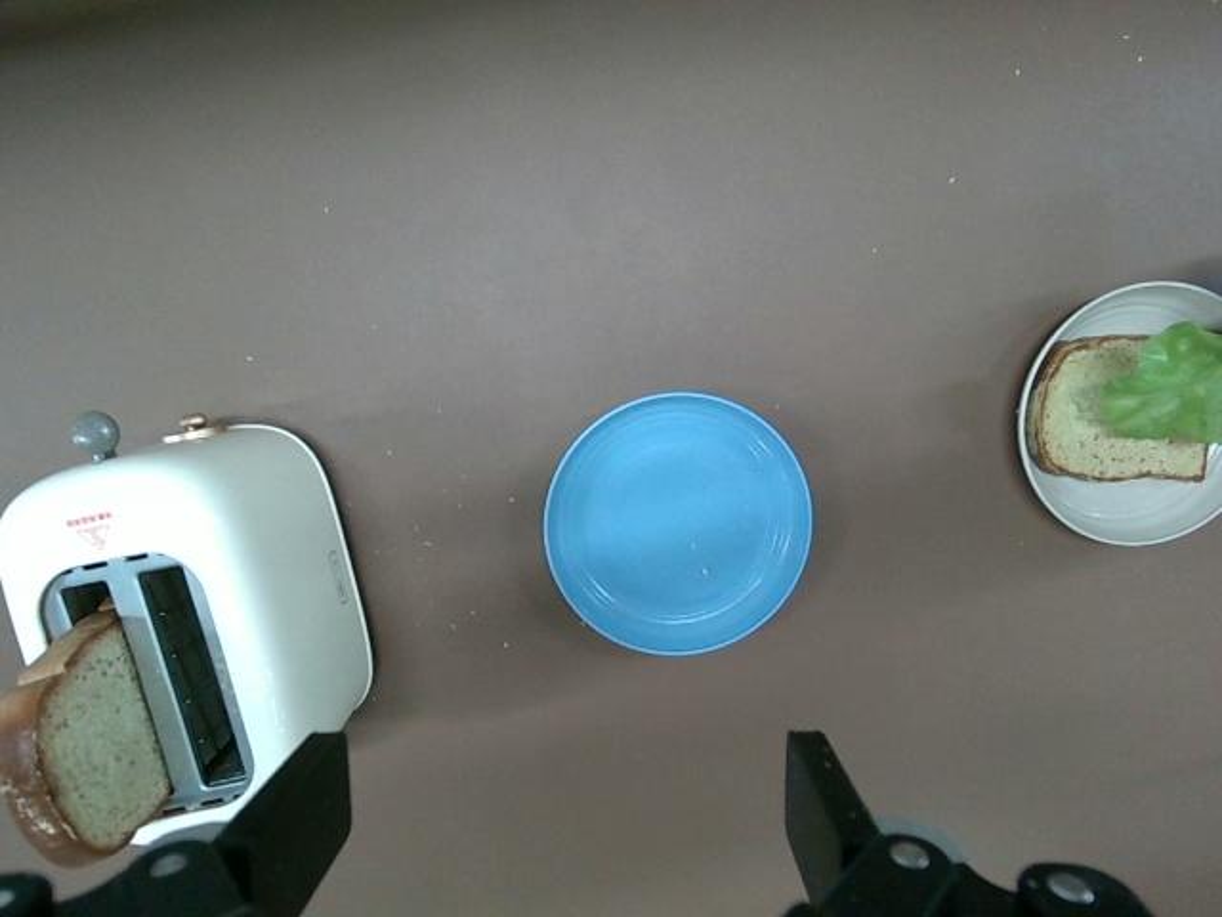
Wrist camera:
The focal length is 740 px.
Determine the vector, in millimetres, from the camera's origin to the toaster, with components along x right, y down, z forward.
(-218, 36, 394)
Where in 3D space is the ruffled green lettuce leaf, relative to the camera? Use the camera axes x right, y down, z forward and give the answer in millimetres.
(402, -48, 534)
